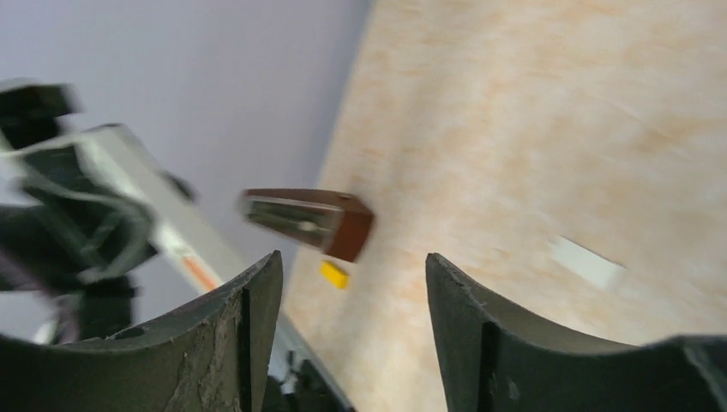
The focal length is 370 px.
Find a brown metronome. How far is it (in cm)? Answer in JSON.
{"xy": [321, 218], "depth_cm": 56.8}
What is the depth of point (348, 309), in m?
0.615
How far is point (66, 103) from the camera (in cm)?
28.4
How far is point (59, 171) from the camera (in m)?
0.242
